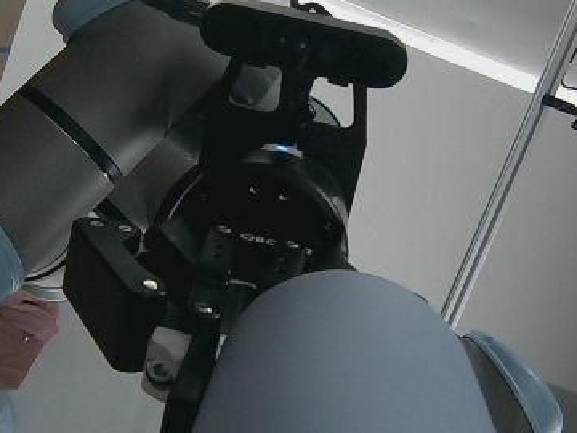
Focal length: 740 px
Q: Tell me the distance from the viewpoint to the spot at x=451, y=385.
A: Roughly 6.3 in.
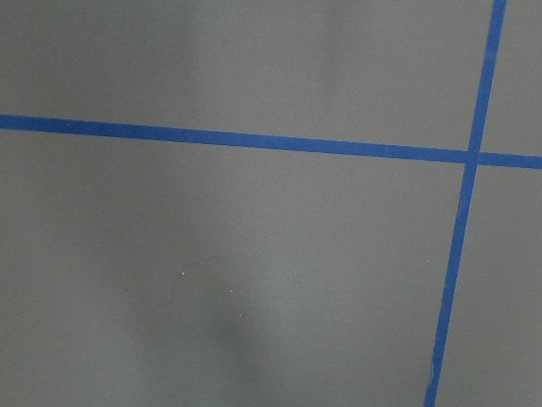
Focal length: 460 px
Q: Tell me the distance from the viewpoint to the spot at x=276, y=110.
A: Roughly 13.5 in.
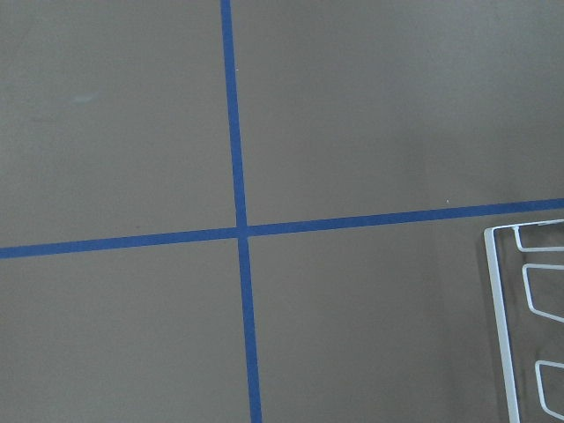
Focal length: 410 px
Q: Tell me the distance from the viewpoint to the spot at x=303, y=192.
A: Roughly 15.6 in.
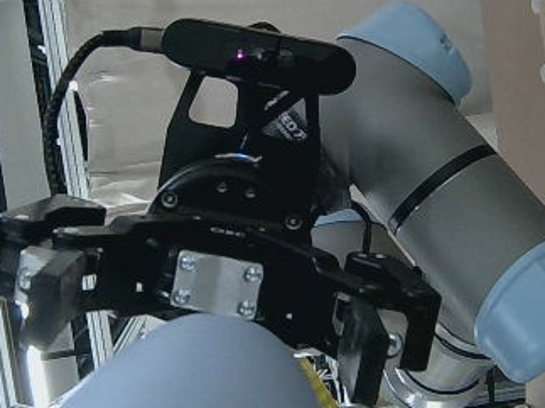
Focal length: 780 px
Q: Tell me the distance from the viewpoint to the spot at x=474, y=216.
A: Roughly 16.1 in.
